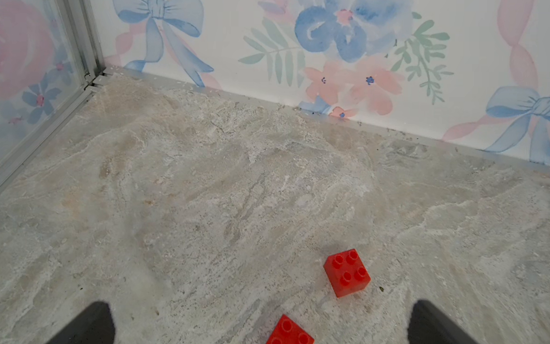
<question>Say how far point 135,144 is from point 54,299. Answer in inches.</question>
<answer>7.1</answer>
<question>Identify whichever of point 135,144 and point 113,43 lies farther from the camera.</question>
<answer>point 113,43</answer>
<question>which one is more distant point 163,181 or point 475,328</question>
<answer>point 163,181</answer>
